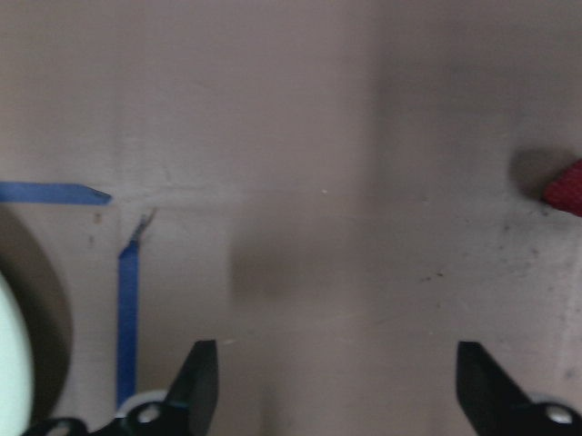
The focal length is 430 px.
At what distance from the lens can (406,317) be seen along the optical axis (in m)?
0.228

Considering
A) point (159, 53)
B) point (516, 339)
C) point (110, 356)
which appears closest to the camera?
point (159, 53)

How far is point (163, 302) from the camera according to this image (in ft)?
0.702

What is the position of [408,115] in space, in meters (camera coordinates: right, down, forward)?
(0.054, -0.051, 0.210)

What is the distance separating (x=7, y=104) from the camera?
0.191 metres

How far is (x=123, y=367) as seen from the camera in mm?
218

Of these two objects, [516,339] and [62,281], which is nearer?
[62,281]

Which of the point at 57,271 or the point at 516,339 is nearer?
the point at 57,271

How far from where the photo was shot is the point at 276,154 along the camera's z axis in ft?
0.679

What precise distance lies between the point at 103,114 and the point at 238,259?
0.305ft

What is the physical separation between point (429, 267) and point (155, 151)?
0.493 feet

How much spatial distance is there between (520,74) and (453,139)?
46mm

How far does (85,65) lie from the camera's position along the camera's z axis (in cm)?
19.2

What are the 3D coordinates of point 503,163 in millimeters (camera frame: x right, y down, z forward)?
(105, -28, 219)

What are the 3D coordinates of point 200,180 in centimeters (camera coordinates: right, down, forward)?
(-4.8, -1.8, 20.6)

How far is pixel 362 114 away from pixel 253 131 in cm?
5.4

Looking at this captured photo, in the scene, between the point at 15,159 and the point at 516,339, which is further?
the point at 516,339

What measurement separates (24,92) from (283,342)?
172 mm

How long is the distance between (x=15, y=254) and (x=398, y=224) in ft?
0.621

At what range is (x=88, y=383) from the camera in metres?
0.217

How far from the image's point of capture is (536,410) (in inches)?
3.87

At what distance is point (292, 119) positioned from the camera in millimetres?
205

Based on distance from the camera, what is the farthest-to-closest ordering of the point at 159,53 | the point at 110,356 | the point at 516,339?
the point at 516,339, the point at 110,356, the point at 159,53
